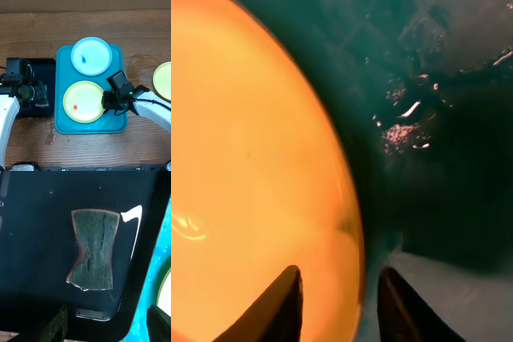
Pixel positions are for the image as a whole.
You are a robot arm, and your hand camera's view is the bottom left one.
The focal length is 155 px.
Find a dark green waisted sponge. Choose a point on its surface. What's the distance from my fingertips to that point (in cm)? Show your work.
Where the fingertips would meet: pixel (107, 311), depth ~ 9.5 cm
Dark green waisted sponge: pixel (93, 249), depth ~ 17.7 cm
Ahead = object depth - fingertip depth = 17.7 - 9.5 = 8.2 cm
Right of the fingertips ~ -1.6 cm
Down from the fingertips ~ -4.3 cm
Straight-line distance = sqrt(ahead**2 + right**2 + down**2) = sqrt(8.2**2 + (-1.6)**2 + (-4.3)**2) = 9.4 cm
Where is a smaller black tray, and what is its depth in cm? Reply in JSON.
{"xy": [26, 227], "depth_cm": 17.9}
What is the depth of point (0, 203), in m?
0.171
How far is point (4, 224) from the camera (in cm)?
17.5
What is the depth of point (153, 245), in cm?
17.0
